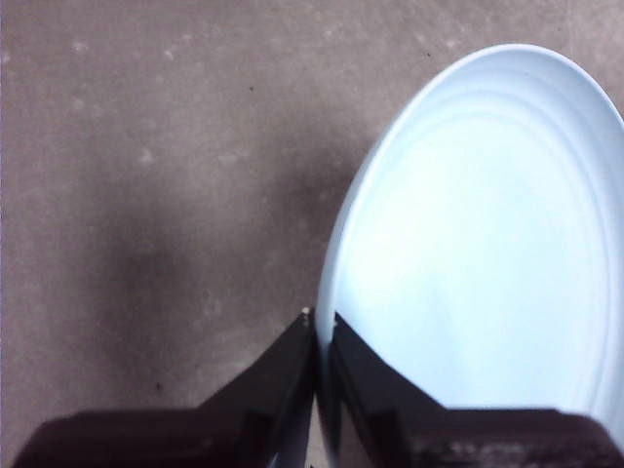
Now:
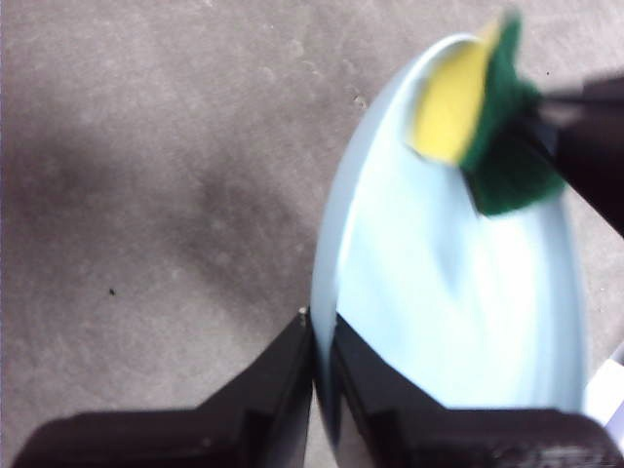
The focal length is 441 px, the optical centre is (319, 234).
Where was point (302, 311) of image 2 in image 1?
on the gripper
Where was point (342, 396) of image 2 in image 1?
on the gripper
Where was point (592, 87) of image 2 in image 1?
out of view
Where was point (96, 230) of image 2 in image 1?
hidden
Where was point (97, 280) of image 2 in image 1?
hidden
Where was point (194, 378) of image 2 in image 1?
hidden
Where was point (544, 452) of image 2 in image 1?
on the gripper
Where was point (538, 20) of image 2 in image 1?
out of view
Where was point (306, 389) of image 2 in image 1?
on the gripper
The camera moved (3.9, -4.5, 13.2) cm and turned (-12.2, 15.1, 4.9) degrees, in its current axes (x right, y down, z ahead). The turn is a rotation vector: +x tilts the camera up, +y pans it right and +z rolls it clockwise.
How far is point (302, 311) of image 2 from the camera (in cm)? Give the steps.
Match in image 1: it moves with the camera, so can't triangulate
Estimated depth ≈ 13.0 cm
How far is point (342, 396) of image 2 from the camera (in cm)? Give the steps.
Match in image 1: it moves with the camera, so can't triangulate
Estimated depth ≈ 9.4 cm
